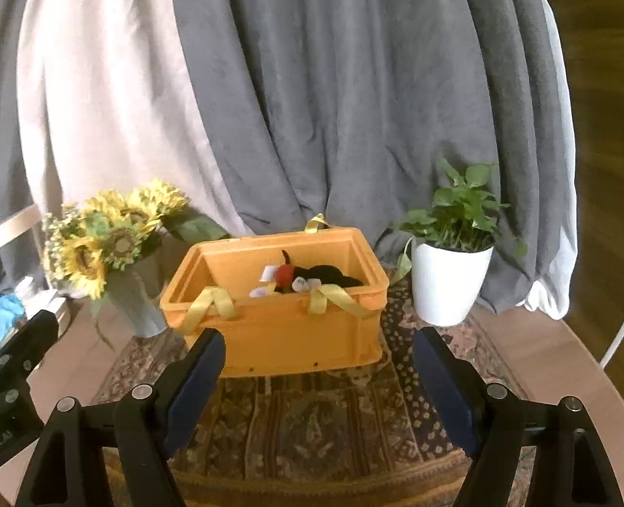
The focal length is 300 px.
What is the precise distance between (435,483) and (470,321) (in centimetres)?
30.7

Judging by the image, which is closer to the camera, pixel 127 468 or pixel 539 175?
pixel 127 468

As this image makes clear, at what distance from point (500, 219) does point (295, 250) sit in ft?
1.231

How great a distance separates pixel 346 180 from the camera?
484 millimetres

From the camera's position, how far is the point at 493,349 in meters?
0.399

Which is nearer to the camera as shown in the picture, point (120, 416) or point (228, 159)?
point (120, 416)

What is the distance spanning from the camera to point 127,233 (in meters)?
0.358

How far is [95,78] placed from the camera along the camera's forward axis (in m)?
0.387

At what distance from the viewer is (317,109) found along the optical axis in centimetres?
47.7

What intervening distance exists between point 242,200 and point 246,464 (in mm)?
495

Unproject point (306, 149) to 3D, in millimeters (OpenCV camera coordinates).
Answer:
(-11, -181, 494)

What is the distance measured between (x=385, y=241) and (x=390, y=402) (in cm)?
33.8

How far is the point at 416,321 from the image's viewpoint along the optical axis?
19.08 inches

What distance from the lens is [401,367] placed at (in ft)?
1.314

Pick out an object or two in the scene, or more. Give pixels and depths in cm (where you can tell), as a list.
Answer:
- soft toy (310, 278)
- green plant (451, 276): 40.8 cm
- orange plastic crate (286, 333): 37.7 cm

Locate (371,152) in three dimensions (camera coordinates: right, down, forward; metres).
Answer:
(0.098, -0.167, 0.460)

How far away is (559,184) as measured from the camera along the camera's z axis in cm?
34.9

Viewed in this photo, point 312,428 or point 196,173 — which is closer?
point 312,428
